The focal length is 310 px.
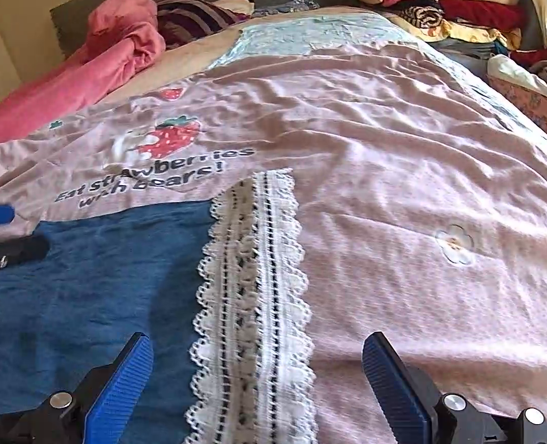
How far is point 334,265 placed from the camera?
19.4 centimetres

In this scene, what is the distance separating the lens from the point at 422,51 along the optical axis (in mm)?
488

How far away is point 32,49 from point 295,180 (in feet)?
9.668

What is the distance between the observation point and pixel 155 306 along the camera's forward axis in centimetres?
19.2

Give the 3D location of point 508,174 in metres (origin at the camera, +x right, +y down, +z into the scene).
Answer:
(0.218, -0.051, 0.230)

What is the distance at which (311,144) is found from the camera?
308 mm

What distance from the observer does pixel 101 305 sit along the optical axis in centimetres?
19.8

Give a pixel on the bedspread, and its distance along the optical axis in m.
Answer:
(433, 187), 0.232 m

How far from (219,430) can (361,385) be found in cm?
7.7

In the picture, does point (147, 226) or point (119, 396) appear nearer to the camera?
point (119, 396)

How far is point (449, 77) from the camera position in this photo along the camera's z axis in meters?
0.410

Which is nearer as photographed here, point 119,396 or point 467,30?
point 119,396

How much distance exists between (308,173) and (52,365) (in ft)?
0.850

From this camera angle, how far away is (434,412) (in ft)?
0.204

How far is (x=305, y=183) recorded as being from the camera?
26.4 cm

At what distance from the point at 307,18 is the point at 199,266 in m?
1.342

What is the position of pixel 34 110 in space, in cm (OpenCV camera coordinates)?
(-64.4, -33.4, 64.1)

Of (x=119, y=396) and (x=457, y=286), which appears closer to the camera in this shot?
(x=119, y=396)
